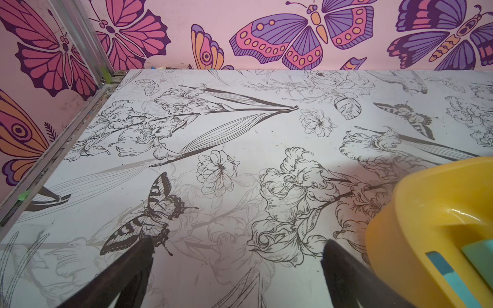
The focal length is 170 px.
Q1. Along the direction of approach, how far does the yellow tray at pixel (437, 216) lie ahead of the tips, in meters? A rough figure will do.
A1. 0.07

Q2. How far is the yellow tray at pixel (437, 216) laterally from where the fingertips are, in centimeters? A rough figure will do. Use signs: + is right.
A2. 21

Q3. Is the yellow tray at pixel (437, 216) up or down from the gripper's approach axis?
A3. down

